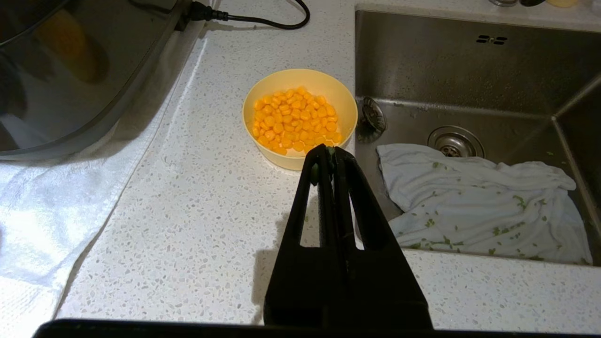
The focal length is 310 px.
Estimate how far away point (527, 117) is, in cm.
65.5
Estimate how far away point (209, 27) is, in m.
0.47
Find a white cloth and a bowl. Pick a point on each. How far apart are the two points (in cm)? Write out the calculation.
White cloth: pixel (485, 208), depth ≈ 53.8 cm
Bowl: pixel (320, 83), depth ≈ 33.8 cm
Difference across the image ≈ 34.7 cm
Depth difference = 53.8 - 33.8 = 20.0 cm
Total distance = √(difference across the image² + depth difference²) = √(34.7² + 20.0²) = 40.1 cm
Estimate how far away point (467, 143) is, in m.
0.62
